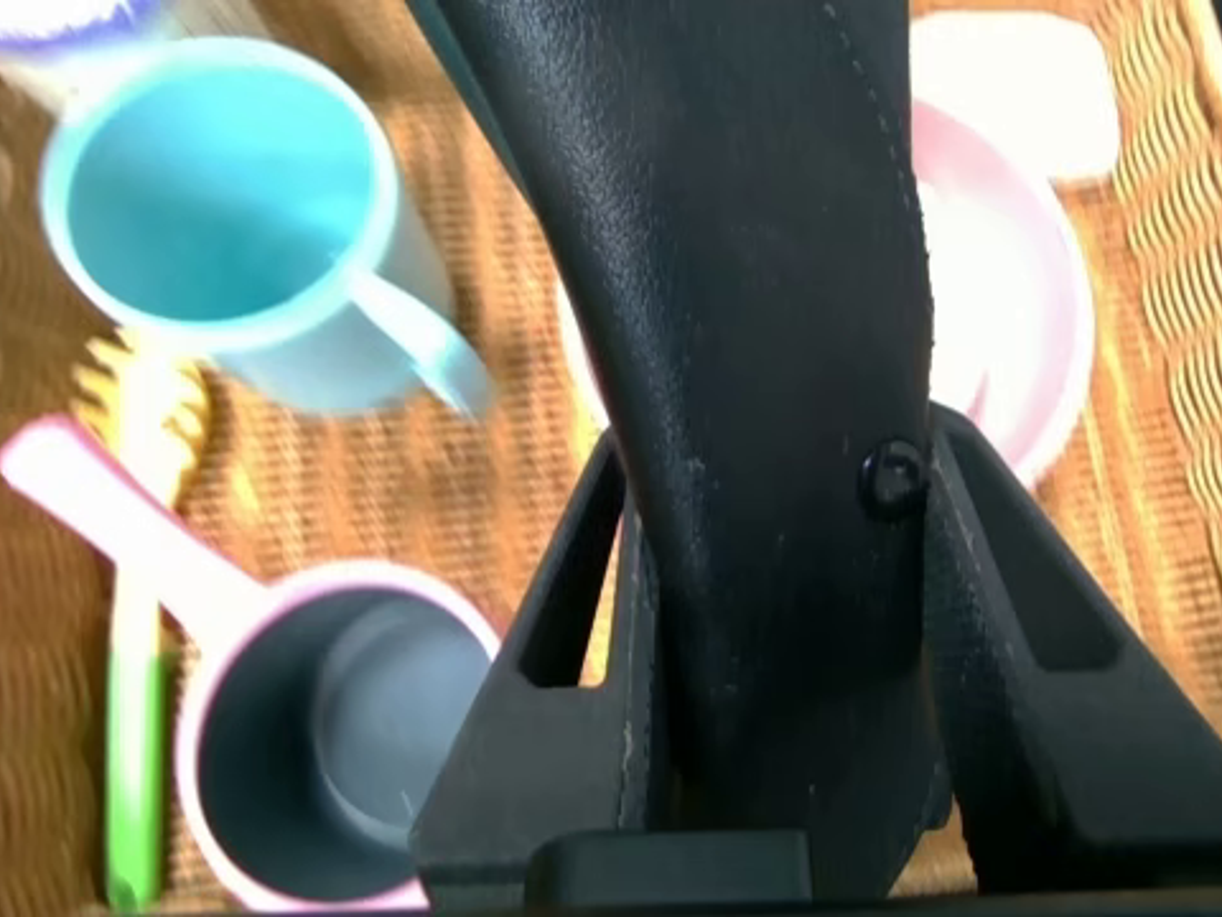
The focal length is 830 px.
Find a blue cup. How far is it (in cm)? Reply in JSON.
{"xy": [222, 217], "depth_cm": 24.8}
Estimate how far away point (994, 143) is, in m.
0.246
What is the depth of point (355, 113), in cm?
20.9
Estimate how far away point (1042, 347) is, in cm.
23.2
